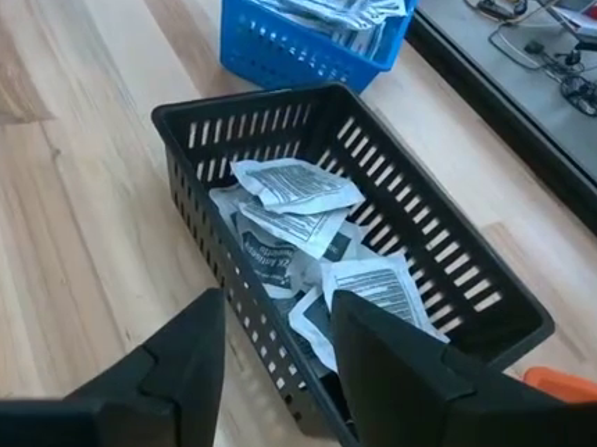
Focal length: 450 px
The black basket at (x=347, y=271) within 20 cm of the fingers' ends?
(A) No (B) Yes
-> B
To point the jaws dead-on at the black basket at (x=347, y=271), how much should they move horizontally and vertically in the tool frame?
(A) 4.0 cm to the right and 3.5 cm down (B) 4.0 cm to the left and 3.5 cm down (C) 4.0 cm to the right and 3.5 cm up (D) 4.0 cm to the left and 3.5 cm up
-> A
